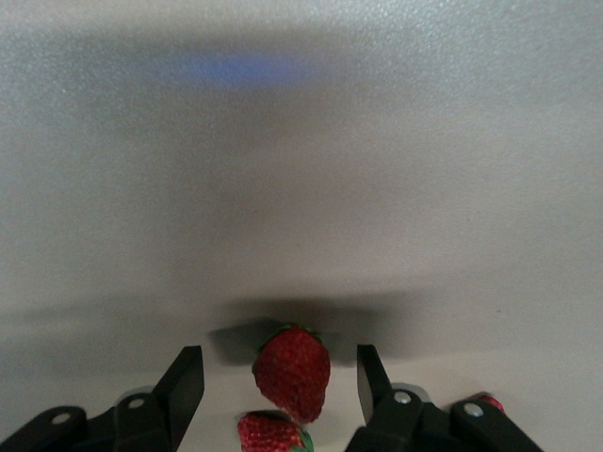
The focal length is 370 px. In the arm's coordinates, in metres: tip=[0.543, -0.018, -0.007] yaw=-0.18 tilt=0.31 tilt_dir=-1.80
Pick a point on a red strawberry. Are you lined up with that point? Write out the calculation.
Red strawberry: pixel (292, 367)
Where the gripper would land: (279, 360)
Gap right in the picture ~ 0.007 m
Gap up in the picture ~ 0.013 m
Picture right, in the arm's axes = (cos(yaw), sin(yaw)) = (cos(-0.18), sin(-0.18)) = (0.984, -0.179)
Picture up, in the arm's axes = (-sin(yaw), cos(yaw)) = (0.179, 0.984)
Move = gap right * picture right + gap up * picture up = 0.007 * (0.984, -0.179) + 0.013 * (0.179, 0.984) = (0.009, 0.012) m
New position = tip + move = (0.543, -0.018) + (0.009, 0.012) = (0.552, -0.006) m
Distance to move = sqrt(0.009**2 + 0.012**2) = 0.015 m
Lined up (within 0.02 m)? 0.015 < 0.02, so yes
